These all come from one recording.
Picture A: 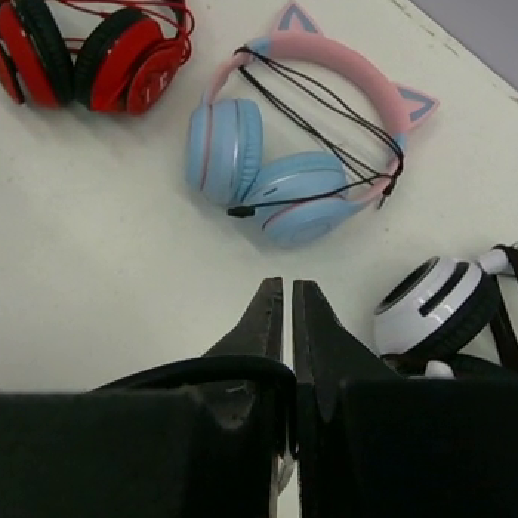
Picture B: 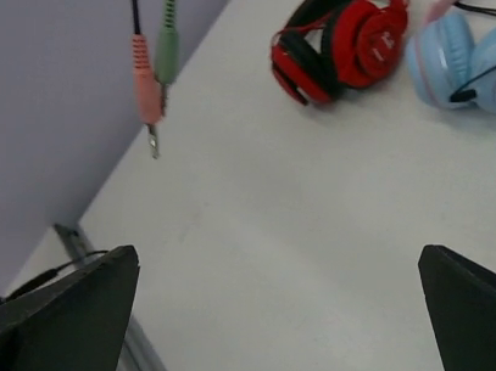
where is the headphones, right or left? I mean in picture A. Left
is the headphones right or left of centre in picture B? Right
